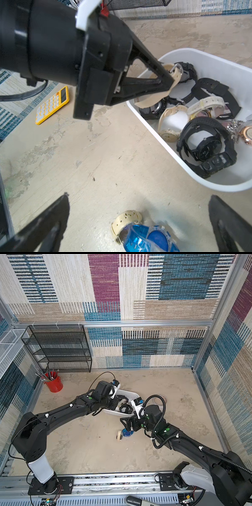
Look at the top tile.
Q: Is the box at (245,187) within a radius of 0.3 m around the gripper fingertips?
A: Yes
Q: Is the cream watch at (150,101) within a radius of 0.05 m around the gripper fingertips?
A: No
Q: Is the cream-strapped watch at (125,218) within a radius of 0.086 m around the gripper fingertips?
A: No
